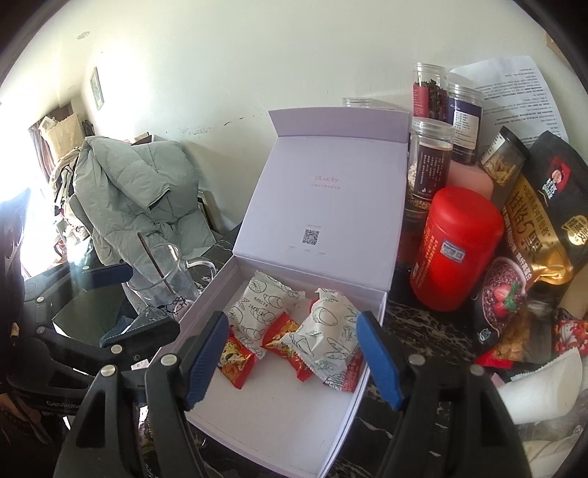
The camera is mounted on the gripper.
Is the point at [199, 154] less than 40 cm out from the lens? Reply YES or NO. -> NO
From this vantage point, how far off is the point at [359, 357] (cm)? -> Maybe 24 cm.
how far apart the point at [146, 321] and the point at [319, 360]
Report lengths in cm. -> ~30 cm
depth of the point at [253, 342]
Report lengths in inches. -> Maybe 10 in.
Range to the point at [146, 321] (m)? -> That's 0.32 m.
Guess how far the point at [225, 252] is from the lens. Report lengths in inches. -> The camera is 17 in from the point at [225, 252].
